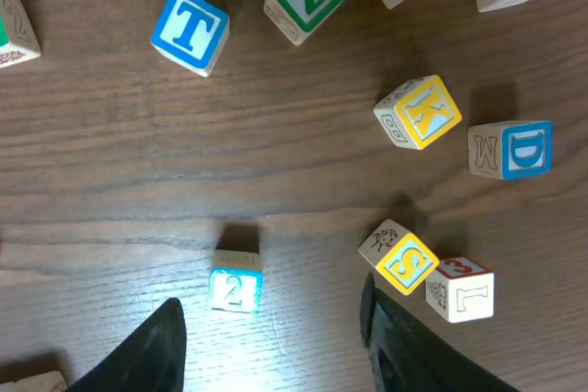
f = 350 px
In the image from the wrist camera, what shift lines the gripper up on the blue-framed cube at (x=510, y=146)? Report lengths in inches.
right: 5.4, then up: 0.5
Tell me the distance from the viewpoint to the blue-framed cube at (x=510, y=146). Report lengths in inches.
7.8
